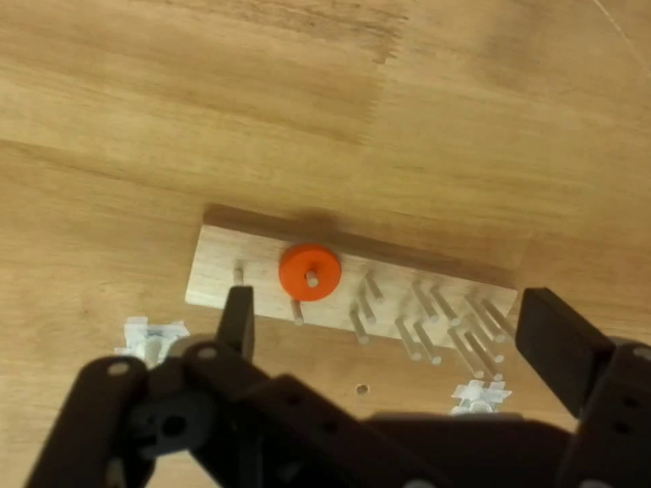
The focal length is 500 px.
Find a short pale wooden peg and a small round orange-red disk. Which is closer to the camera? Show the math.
Short pale wooden peg: at (409, 343), depth ≈ 31.2 cm
Small round orange-red disk: at (309, 266), depth ≈ 28.2 cm
Compare the depths: 28.2 < 31.2
Closer: small round orange-red disk
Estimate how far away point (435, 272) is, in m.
0.31
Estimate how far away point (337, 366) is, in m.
0.35
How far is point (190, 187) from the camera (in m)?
0.28
